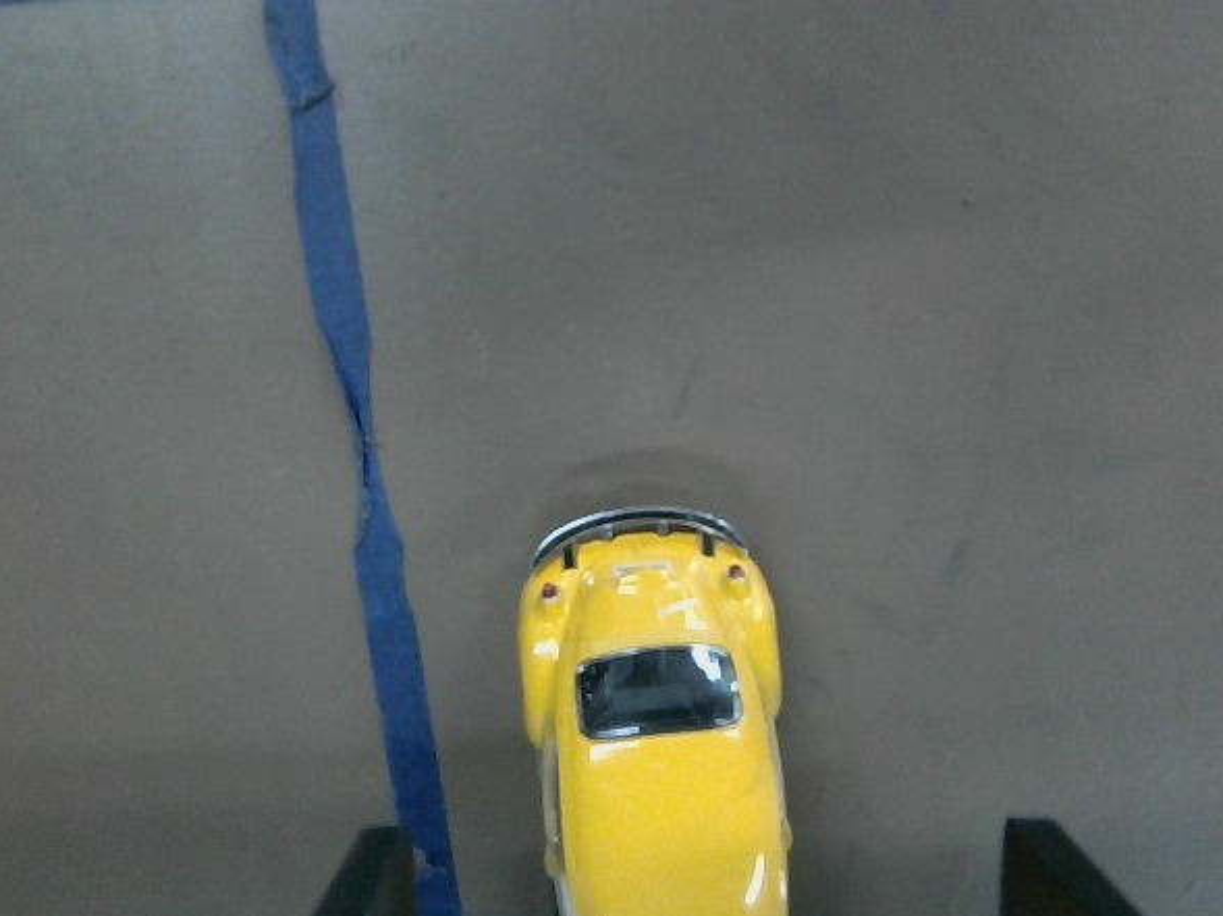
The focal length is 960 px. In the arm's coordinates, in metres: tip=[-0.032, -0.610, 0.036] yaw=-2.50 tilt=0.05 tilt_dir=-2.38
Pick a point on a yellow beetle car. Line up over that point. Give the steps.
Yellow beetle car: pixel (648, 611)
Where the gripper would land: (704, 853)
Offset right in the picture ≈ -0.007 m
Offset up in the picture ≈ 0.039 m
Picture right, in the arm's axes = (cos(yaw), sin(yaw)) = (cos(-2.50), sin(-2.50)) = (-0.801, -0.598)
Picture up, in the arm's axes = (-sin(yaw), cos(yaw)) = (0.598, -0.801)
Move = offset right * picture right + offset up * picture up = -0.007 * (-0.801, -0.598) + 0.039 * (0.598, -0.801) = (0.029, -0.027) m
Target = tip + move = (-0.032, -0.610) + (0.029, -0.027) = (-0.003, -0.637) m
Length of the move = sqrt(0.029^2 + (-0.027)^2) = 0.040 m
Lined up already (within 0.02 m)? 0.040 >= 0.02, so no
